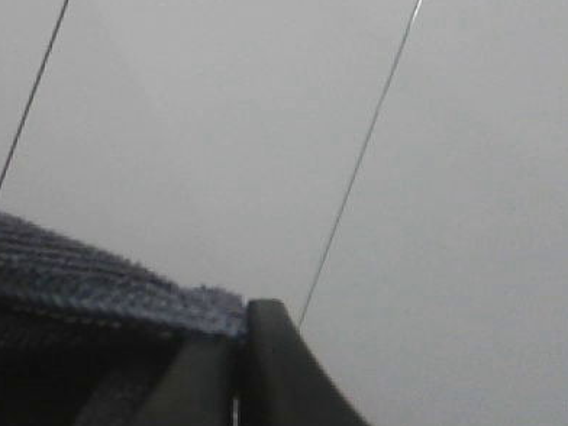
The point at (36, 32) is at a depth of forty-nine centimetres.
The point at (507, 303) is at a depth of fifty-four centimetres.
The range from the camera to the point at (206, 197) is fifty-two centimetres.
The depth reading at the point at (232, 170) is fifty-two centimetres.
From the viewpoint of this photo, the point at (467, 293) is fifty-four centimetres away.
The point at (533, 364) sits fifty-five centimetres from the camera.
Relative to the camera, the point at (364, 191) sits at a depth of fifty-two centimetres.
